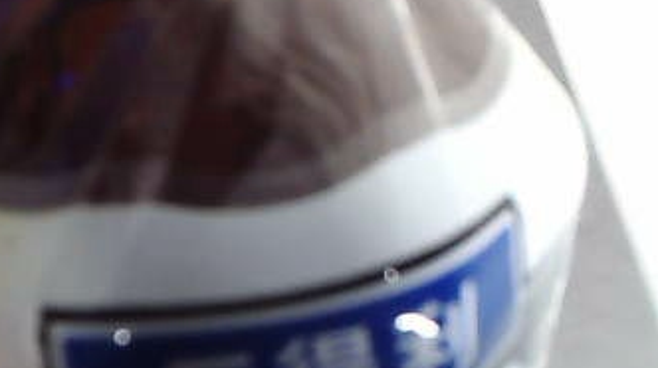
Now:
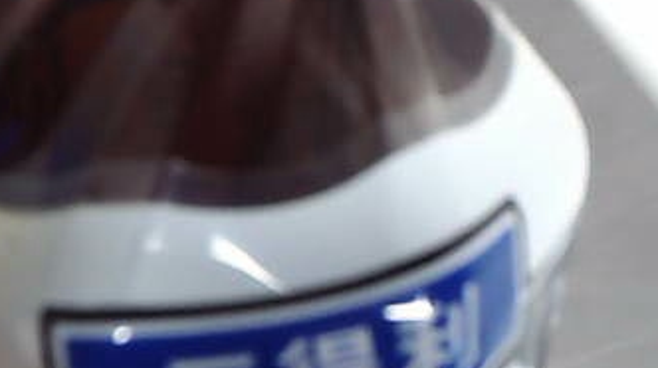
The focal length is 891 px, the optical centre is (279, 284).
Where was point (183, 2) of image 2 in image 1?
on the gripper
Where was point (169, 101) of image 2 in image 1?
on the gripper
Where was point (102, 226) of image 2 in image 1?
moved
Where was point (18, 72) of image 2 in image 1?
on the gripper
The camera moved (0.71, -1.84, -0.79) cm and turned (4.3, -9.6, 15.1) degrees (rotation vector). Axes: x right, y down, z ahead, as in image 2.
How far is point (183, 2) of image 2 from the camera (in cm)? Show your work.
In image 1: it moves with the camera, so can't triangulate
Depth ≈ 10.0 cm
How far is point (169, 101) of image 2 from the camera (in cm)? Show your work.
In image 1: it moves with the camera, so can't triangulate
Depth ≈ 8.3 cm
